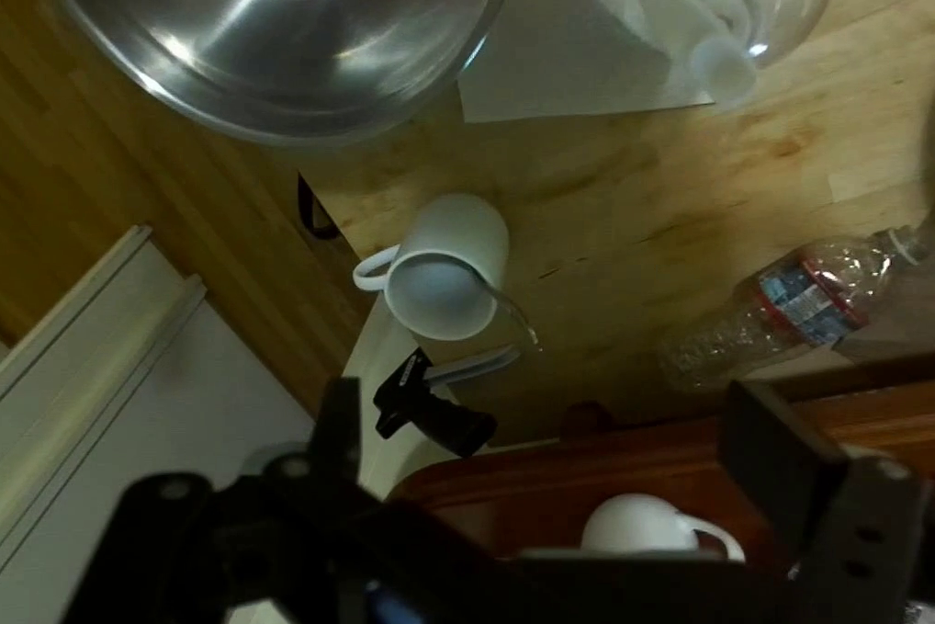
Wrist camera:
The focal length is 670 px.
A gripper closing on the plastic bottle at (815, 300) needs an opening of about 7.1 cm.
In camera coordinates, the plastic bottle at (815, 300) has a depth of 46.2 cm.
